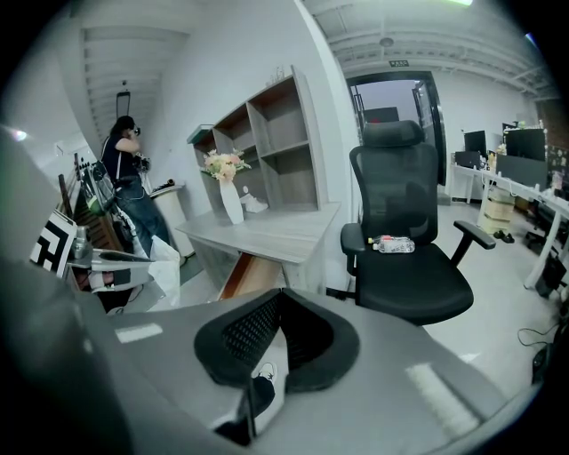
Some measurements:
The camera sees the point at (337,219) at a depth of 0.64 m.
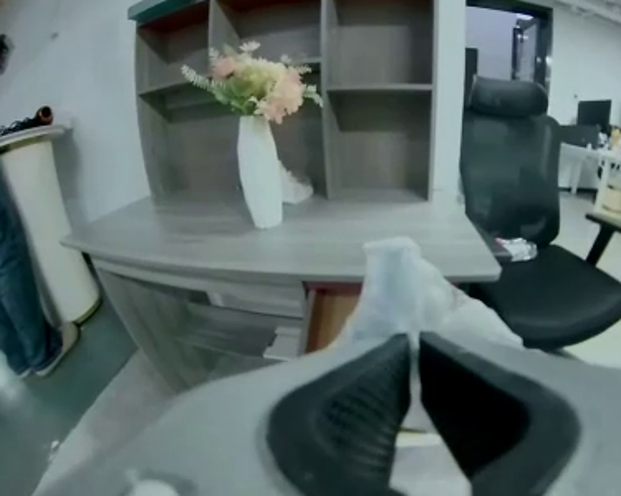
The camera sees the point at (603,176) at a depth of 1.18 m.
